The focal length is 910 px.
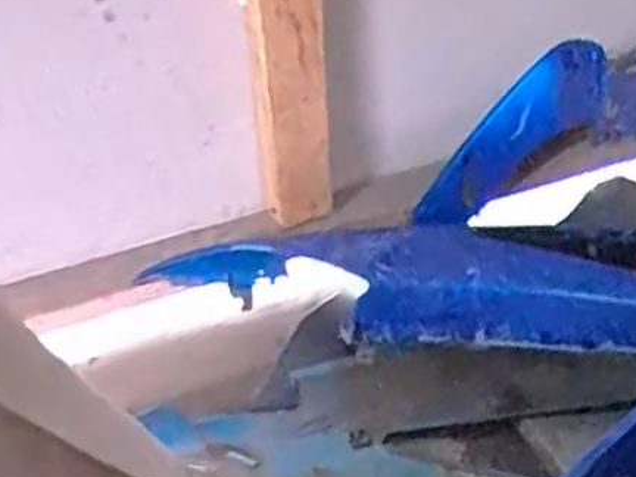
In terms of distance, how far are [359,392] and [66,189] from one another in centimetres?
39.0

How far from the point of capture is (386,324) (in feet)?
2.47

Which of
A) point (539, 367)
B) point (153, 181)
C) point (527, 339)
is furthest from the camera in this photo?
point (153, 181)

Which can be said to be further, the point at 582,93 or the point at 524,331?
the point at 582,93

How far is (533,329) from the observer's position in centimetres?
73.5

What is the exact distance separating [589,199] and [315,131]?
381 mm

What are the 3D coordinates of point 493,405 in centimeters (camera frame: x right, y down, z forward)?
(16.1, 15.2, 83.4)

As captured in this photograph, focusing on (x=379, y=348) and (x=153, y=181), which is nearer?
(x=379, y=348)

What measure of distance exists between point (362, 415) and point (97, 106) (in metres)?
0.40

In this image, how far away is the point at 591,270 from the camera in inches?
29.12

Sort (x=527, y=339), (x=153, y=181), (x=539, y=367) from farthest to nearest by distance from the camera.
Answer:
(x=153, y=181), (x=539, y=367), (x=527, y=339)

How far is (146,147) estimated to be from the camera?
3.126 ft

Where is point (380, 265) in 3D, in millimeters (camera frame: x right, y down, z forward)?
(53, 23, 768)

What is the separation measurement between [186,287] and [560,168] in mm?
413

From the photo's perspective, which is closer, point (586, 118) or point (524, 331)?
point (524, 331)

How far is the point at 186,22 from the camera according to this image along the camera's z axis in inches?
34.15

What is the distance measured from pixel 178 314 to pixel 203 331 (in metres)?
0.04

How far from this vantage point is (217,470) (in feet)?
2.75

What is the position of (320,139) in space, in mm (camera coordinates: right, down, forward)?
(2, -94, 855)

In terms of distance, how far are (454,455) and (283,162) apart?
319mm

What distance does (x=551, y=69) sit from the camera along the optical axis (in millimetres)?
842

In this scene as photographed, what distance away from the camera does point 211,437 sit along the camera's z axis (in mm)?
840

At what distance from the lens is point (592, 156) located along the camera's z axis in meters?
0.97
